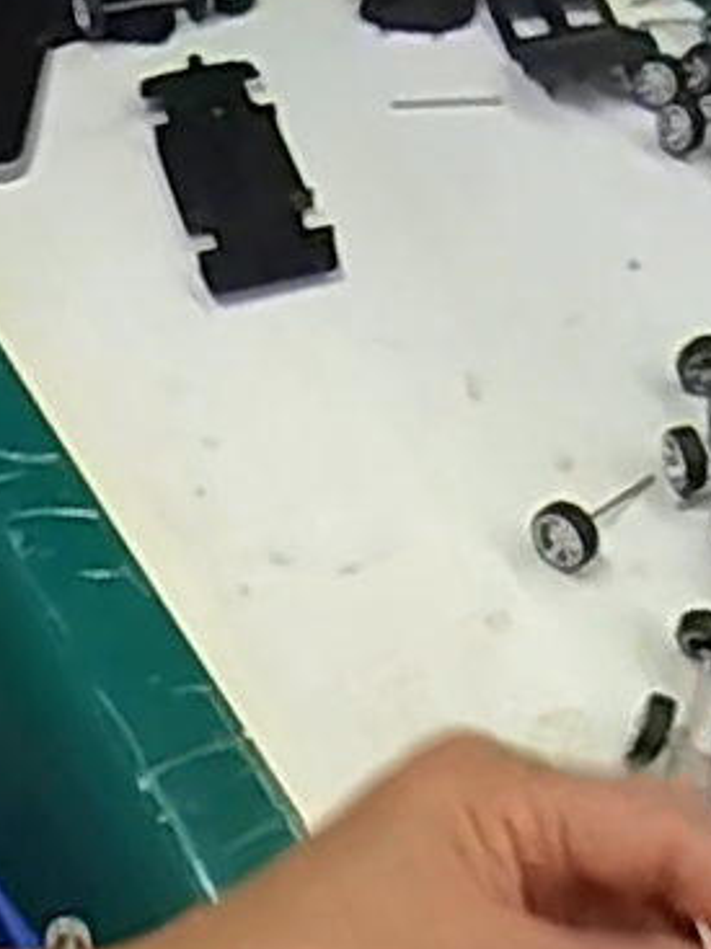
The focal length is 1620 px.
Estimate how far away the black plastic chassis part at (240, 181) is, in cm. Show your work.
Edges: (193, 58), (279, 294)
Real size ≈ 9.2 cm
Apparent size = sqrt((279 - 193)^2 + (294 - 58)^2) = 251 px
Depth = focal length * real size / apparent size = 1620 * 9.2 / 251 = 59.4 cm
